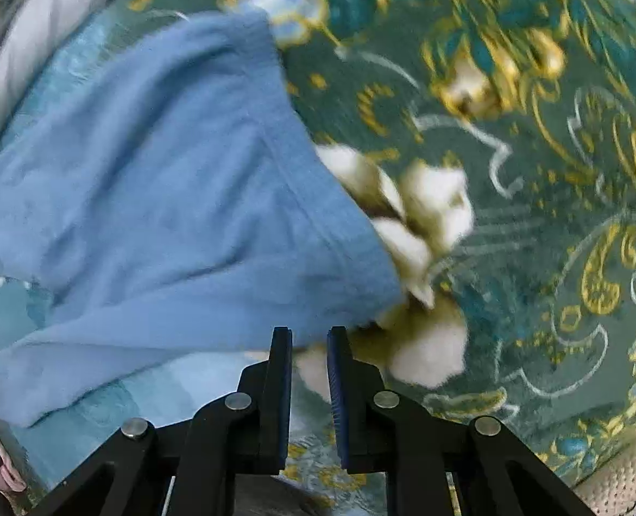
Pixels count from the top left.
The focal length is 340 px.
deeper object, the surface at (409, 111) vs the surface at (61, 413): The surface at (61, 413).
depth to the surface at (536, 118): 16 centimetres.
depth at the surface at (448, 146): 18 centimetres.
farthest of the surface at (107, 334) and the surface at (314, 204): The surface at (107, 334).
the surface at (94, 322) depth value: 23 centimetres.
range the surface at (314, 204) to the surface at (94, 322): 21 centimetres.
